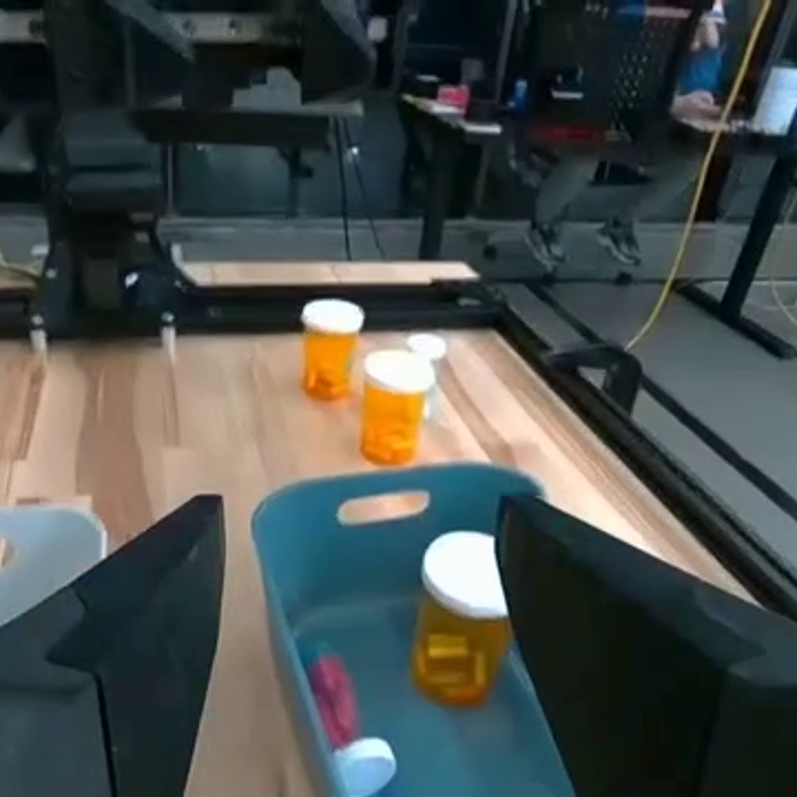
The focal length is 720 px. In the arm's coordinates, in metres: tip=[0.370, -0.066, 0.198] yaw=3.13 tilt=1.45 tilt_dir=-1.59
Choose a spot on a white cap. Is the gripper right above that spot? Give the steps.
White cap: at (359, 764)
Spot straight below the gripper: below the image
Offset right in the image ≈ 0.015 m
Offset up in the image ≈ 0.051 m
Image right, in the arm's axes = (cos(yaw), sin(yaw)) = (cos(3.13), sin(3.13)) = (-1.000, 0.012)
Image up, in the arm's axes = (-sin(yaw), cos(yaw)) = (-0.012, -1.000)
Move = offset right × image right + offset up × image up = 0.015 × (-1.000, 0.012) + 0.051 × (-0.012, -1.000) = (-0.016, -0.051) m
New position = tip + move = (0.370, -0.066) + (-0.016, -0.051) = (0.354, -0.117) m
Length of the move = √((-0.016)² + (-0.051)²) = 0.053 m
Lined up (within 0.02 m)? 0.053 ≥ 0.02, so no
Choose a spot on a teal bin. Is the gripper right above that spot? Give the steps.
Teal bin: at (359, 521)
Spot straight below the gripper: below the image
Offset right in the image ≈ 0.027 m
Offset up in the image ≈ 0.192 m
Image right, in the arm's axes = (cos(yaw), sin(yaw)) = (cos(3.13), sin(3.13)) = (-1.000, 0.012)
Image up, in the arm's axes = (-sin(yaw), cos(yaw)) = (-0.012, -1.000)
Move = offset right × image right + offset up × image up = 0.027 × (-1.000, 0.012) + 0.192 × (-0.012, -1.000) = (-0.029, -0.192) m
New position = tip + move = (0.370, -0.066) + (-0.029, -0.192) = (0.341, -0.258) m
Length of the move = √((-0.029)² + (-0.192)²) = 0.194 m
Lined up (within 0.02 m)? 0.194 ≥ 0.02, so no
